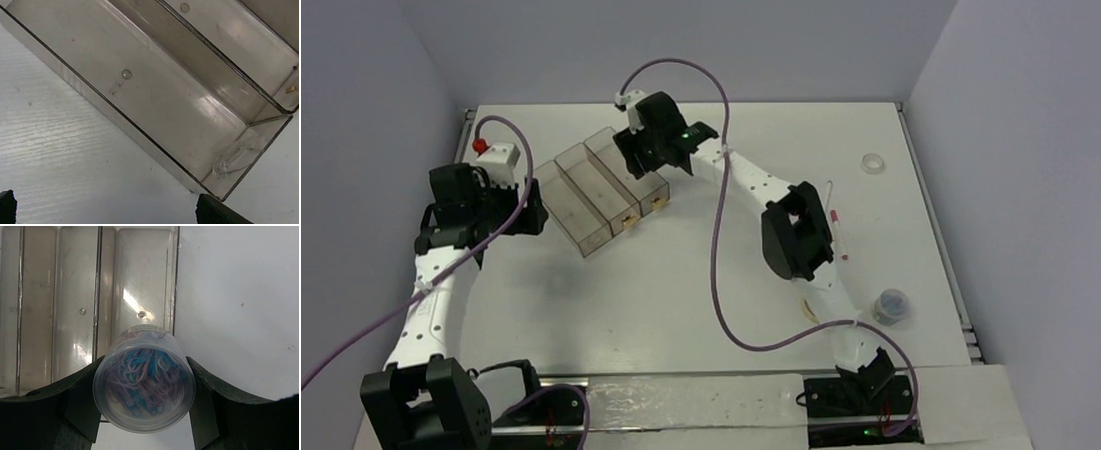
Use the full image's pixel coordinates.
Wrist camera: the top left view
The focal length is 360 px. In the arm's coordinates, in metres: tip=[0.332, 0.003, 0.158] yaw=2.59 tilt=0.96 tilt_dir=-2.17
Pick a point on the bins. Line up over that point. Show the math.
Bins: pixel (193, 54)
Spot straight below the gripper: (100, 190)
Gap right in the picture ≈ 0.072 m
Gap up in the picture ≈ 0.110 m
Picture right, in the arm's axes = (cos(yaw), sin(yaw)) = (cos(2.59), sin(2.59)) = (-0.852, 0.524)
Picture up, in the arm's axes = (-sin(yaw), cos(yaw)) = (-0.524, -0.852)
Move = gap right × picture right + gap up × picture up = 0.072 × (-0.852, 0.524) + 0.110 × (-0.524, -0.852) = (-0.119, -0.056) m
Goal = tip + move = (0.332, 0.003) + (-0.119, -0.056) = (0.213, -0.053) m
Distance to move = √((-0.119)² + (-0.056)²) = 0.132 m
Lined up before the move (within 0.02 m)? 0.132 ≥ 0.02, so no
